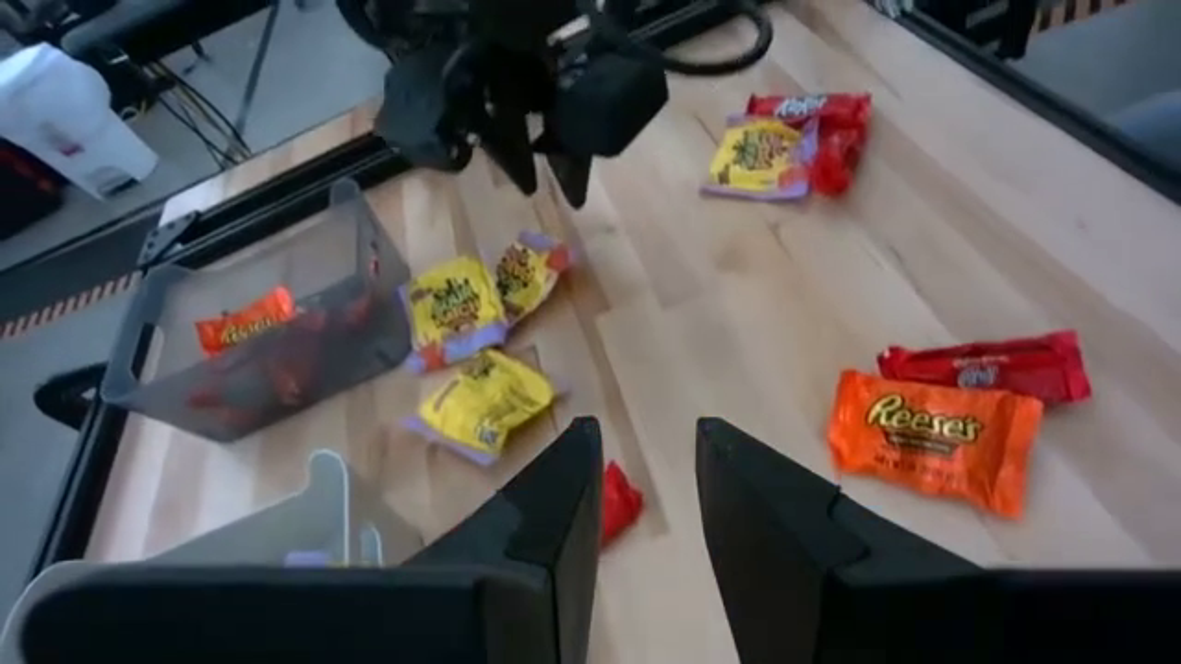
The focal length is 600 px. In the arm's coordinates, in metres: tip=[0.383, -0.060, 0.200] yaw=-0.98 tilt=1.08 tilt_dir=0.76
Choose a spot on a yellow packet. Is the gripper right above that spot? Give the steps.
Yellow packet: at (449, 296)
Going straight down, the gripper lands: below the image
Offset right in the image ≈ -0.178 m
Offset up in the image ≈ 0.248 m
Image right, in the arm's axes = (cos(yaw), sin(yaw)) = (cos(-0.98), sin(-0.98)) = (0.557, -0.830)
Image up, in the arm's axes = (-sin(yaw), cos(yaw)) = (0.830, 0.557)
Move = offset right × image right + offset up × image up = -0.178 × (0.557, -0.830) + 0.248 × (0.830, 0.557) = (0.107, 0.286) m
New position = tip + move = (0.383, -0.060) + (0.107, 0.286) = (0.490, 0.226) m
Length of the move = √(0.107² + 0.286²) = 0.305 m
Lined up (within 0.02 m)? 0.305 ≥ 0.02, so no
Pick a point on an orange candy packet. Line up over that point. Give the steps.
Orange candy packet: at (942, 439)
Going straight down, the gripper lands: below the image
Offset right in the image ≈ 0.095 m
Offset up in the image ≈ 0.083 m
Image right, in the arm's axes = (cos(yaw), sin(yaw)) = (cos(-0.98), sin(-0.98)) = (0.557, -0.830)
Image up, in the arm's axes = (-sin(yaw), cos(yaw)) = (0.830, 0.557)
Move = offset right × image right + offset up × image up = 0.095 × (0.557, -0.830) + 0.083 × (0.830, 0.557) = (0.122, -0.033) m
New position = tip + move = (0.383, -0.060) + (0.122, -0.033) = (0.505, -0.093) m
Length of the move = √(0.122² + (-0.033)²) = 0.126 m
Lined up to begin with (within 0.02 m)? 0.126 ≥ 0.02, so no
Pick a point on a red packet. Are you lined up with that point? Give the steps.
Red packet: at (1030, 366)
Going straight down, the gripper lands: below the image
Offset right in the image ≈ 0.145 m
Offset up in the image ≈ 0.114 m
Image right, in the arm's axes = (cos(yaw), sin(yaw)) = (cos(-0.98), sin(-0.98)) = (0.557, -0.830)
Image up, in the arm's axes = (-sin(yaw), cos(yaw)) = (0.830, 0.557)
Move = offset right × image right + offset up × image up = 0.145 × (0.557, -0.830) + 0.114 × (0.830, 0.557) = (0.175, -0.057) m
New position = tip + move = (0.383, -0.060) + (0.175, -0.057) = (0.558, -0.117) m
Length of the move = √(0.175² + (-0.057)²) = 0.184 m
Lined up (within 0.02 m)? 0.184 ≥ 0.02, so no
